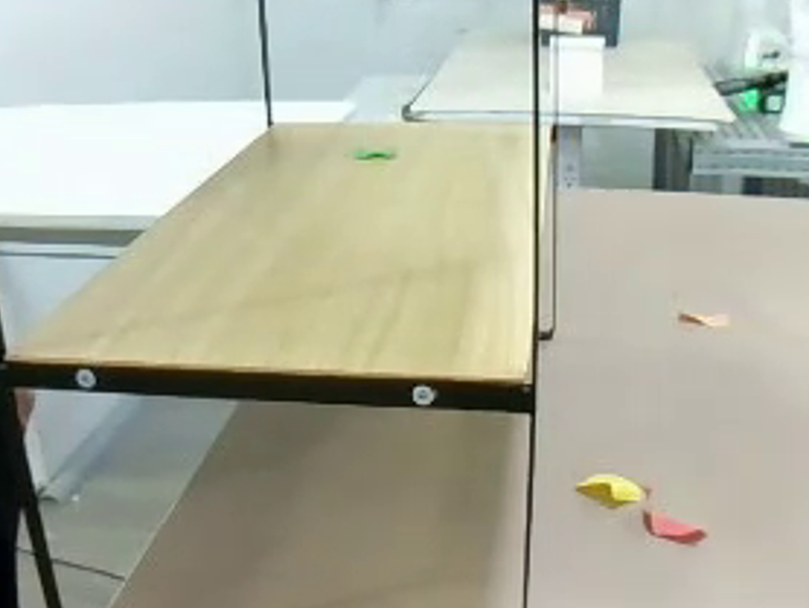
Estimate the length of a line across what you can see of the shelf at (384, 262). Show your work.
True size ≈ 19.4 cm
Opposite edges: (119, 250), (538, 269)
Apparent size = √((538 - 119)² + (269 - 250)²) = 419 px
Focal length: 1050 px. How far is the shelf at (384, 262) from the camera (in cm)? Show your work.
Distance from the camera = focal length · true size / apparent size = 1050 · 19.4 / 419 = 48.6 cm
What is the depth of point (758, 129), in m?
2.031
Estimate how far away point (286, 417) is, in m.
0.679
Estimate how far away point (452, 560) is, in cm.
53.1
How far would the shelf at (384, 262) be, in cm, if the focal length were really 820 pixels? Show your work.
Distance from the camera = focal length · true size / apparent size = 820 · 19.4 / 419 = 38.0 cm
